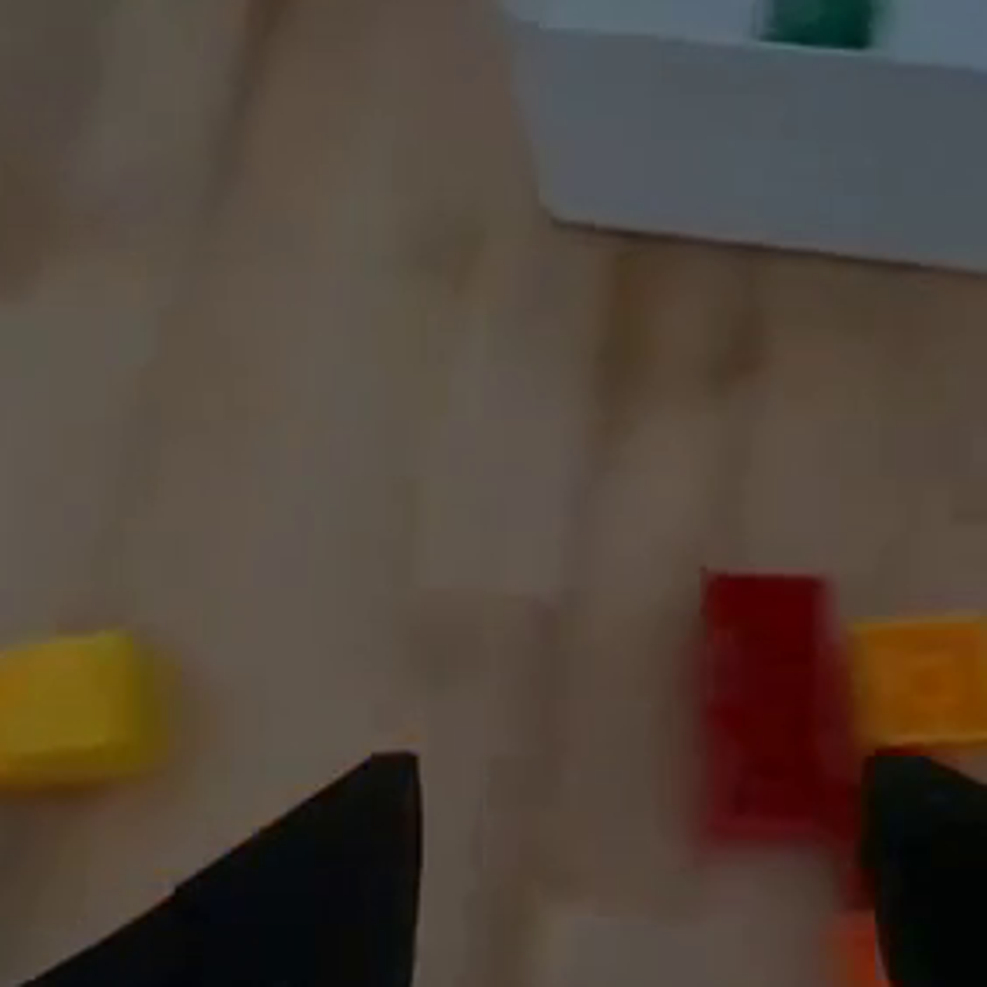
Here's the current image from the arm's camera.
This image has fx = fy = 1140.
> If the red block at pixel [775, 691] is dragged toward the square yellow-orange brick at pixel [925, 659], which side of the red block at pixel [775, 691] leads, right or left?
right
> A sideways reach starts at the square yellow-orange brick at pixel [925, 659] and ends at the red block at pixel [775, 691]. Which image direction is that, left or right?
left
